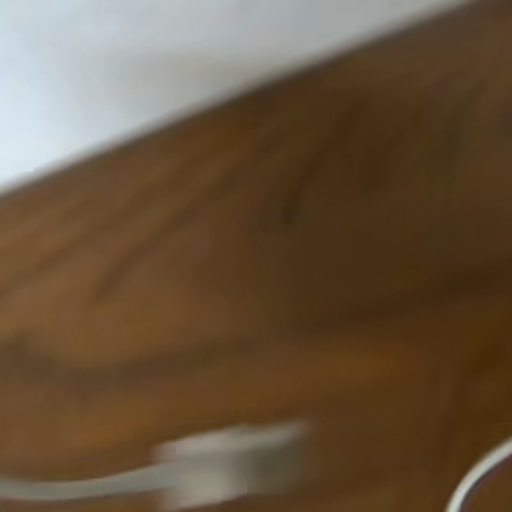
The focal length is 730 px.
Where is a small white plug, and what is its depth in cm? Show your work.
Pixel: (239, 461)
Opposite edges: (177, 473), (300, 453)
Size in pixels = √((300 − 177)² + (473 − 453)²) = 125 px
Physical size ≈ 4.2 cm
Depth = focal length × physical size / size in pixels = 730 × 4.2 / 125 = 24.5 cm
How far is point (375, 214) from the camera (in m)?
0.26
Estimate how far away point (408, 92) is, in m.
0.28
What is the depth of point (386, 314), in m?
0.25
